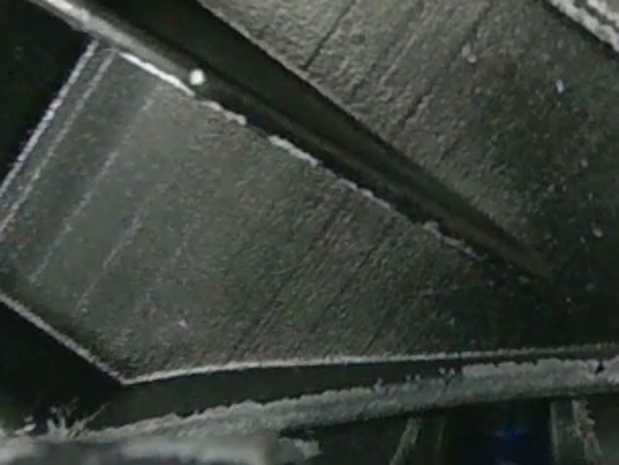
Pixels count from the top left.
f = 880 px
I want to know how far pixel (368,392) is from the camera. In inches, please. 3.3in
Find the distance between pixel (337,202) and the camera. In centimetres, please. 7.9cm
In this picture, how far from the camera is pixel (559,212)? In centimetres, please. 7.5cm
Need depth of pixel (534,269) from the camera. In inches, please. 3.1in
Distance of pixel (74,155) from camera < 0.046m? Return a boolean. False
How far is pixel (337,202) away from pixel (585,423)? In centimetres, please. 3.0cm
